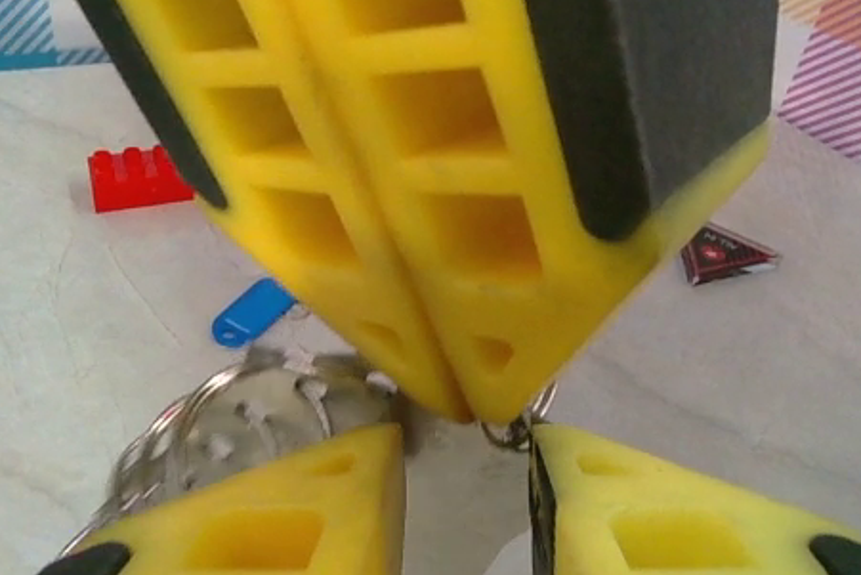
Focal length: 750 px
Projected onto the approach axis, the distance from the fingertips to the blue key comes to 22.9 cm.
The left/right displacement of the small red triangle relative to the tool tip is 15.3 cm to the right.
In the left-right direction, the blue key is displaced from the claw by 9.5 cm to the left.
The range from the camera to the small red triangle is 44.8 cm.
